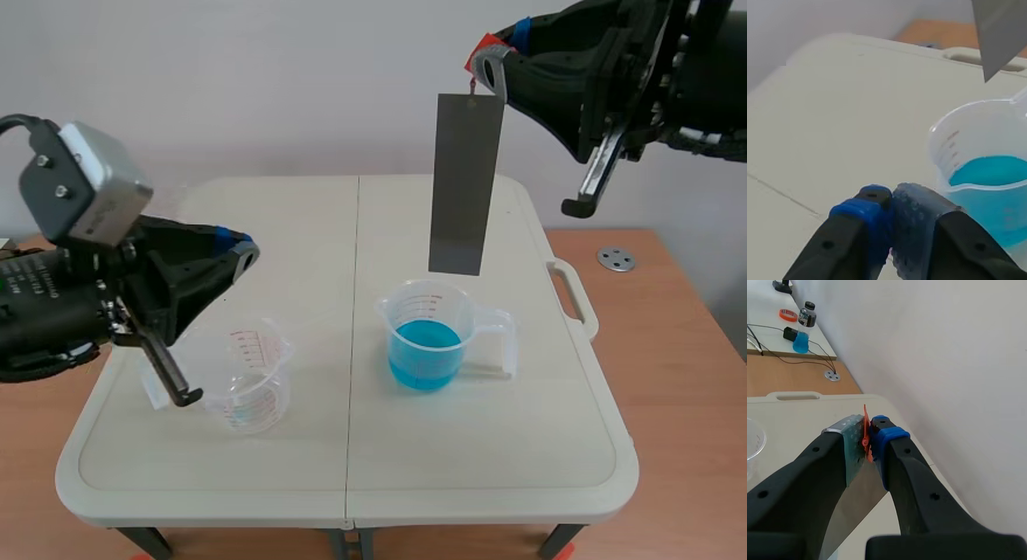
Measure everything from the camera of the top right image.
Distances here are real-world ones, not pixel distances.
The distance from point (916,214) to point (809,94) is 46.6 centimetres.
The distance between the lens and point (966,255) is 7.0 centimetres.
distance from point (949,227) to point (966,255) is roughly 0.9 centimetres
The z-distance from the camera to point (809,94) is 53.3 centimetres.
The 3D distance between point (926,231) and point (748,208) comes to 36.8 centimetres.
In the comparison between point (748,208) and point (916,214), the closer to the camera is point (916,214).
